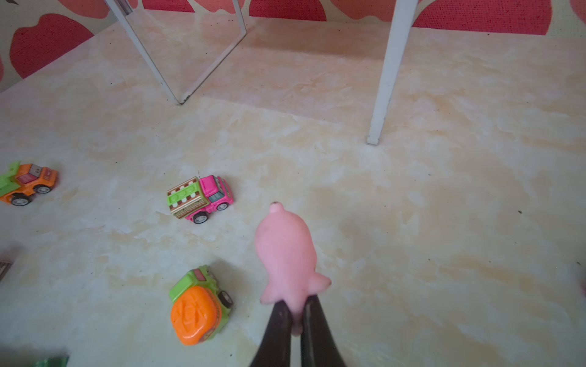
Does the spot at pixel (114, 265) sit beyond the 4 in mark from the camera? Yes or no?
yes
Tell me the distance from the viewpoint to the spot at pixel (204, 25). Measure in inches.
17.6 in
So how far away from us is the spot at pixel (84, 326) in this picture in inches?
6.6 in
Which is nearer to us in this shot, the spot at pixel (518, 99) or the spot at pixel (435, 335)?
the spot at pixel (435, 335)
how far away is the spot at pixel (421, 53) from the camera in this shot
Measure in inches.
11.9 in
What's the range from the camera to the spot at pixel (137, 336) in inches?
6.3 in
